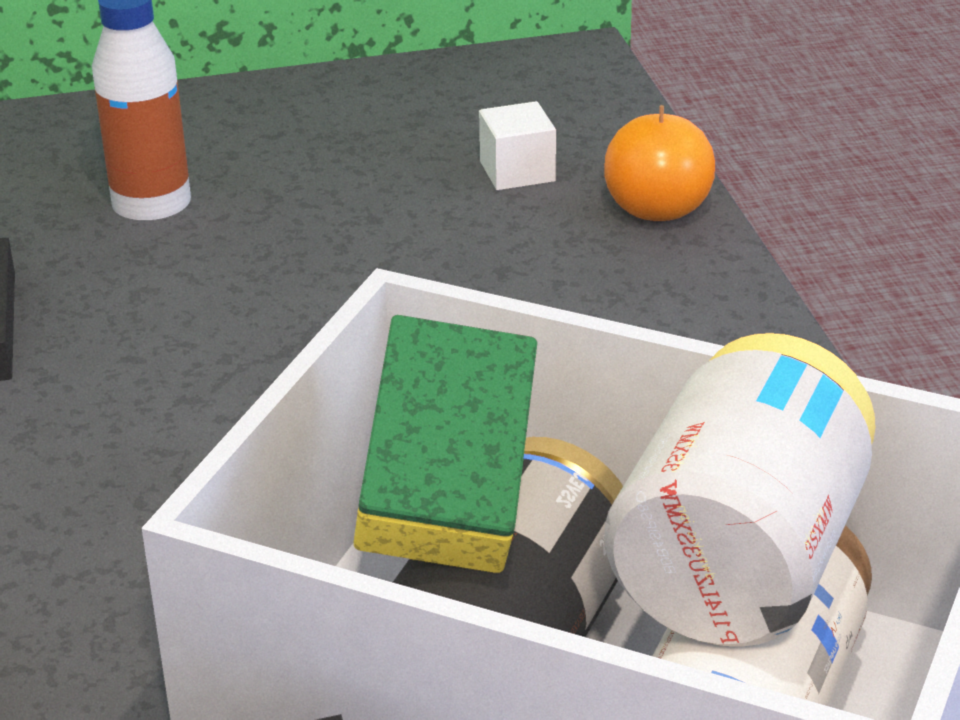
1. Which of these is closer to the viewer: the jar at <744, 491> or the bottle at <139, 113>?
jar
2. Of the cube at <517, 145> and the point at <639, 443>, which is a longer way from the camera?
cube at <517, 145>
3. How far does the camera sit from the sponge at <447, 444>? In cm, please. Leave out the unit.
77.0
